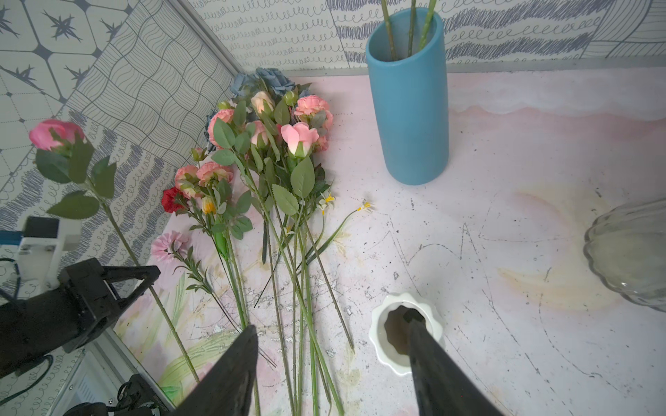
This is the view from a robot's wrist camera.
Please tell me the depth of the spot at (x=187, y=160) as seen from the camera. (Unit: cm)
67.7 centimetres.
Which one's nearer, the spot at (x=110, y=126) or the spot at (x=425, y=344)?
The spot at (x=425, y=344).
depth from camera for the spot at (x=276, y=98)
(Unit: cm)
49.2 centimetres.
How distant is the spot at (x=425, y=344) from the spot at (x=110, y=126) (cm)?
71.1 centimetres.
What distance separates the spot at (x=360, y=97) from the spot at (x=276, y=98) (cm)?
17.9 centimetres.
